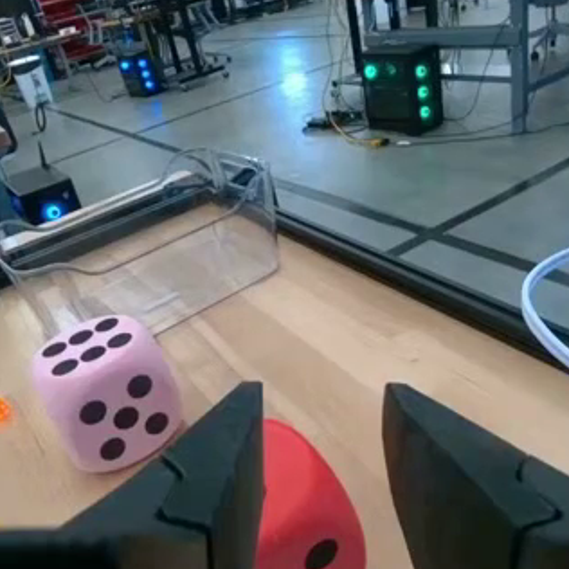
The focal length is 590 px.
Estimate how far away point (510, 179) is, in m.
2.728
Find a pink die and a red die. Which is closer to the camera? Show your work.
Pink die: at (103, 380), depth: about 36.4 cm
Red die: at (310, 539), depth: about 23.9 cm
Depths: 23.9 < 36.4
Answer: red die
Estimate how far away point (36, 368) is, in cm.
38.0
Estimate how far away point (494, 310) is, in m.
0.433
